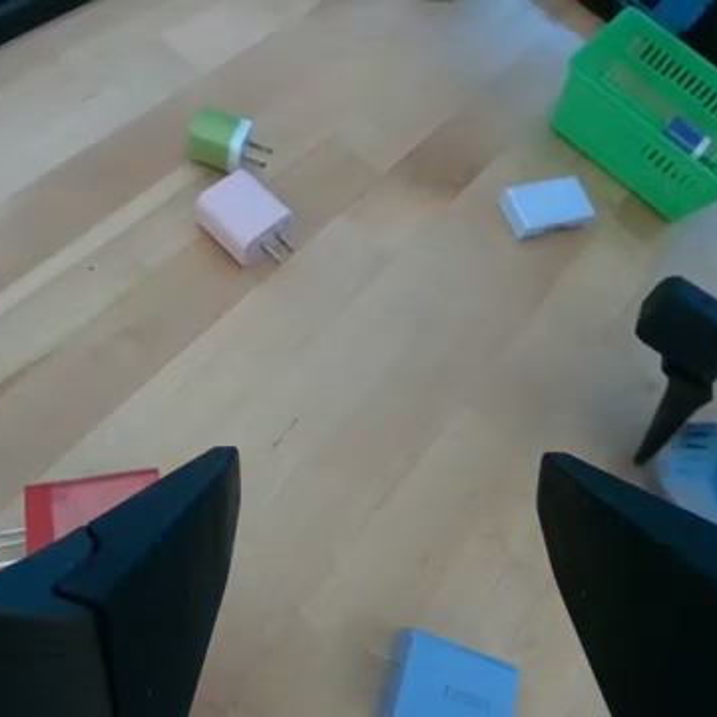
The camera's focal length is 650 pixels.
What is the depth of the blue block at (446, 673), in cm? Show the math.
Actual size: about 6.0 cm
Edges: (393, 673), (516, 673)
Size in pixels = 516 - 393 = 123 px
Depth = focal length * actual size / size in pixels = 650 * 6.0 / 123 = 31.7 cm
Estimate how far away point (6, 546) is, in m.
0.303
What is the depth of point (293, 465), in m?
0.351
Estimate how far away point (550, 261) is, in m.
0.454
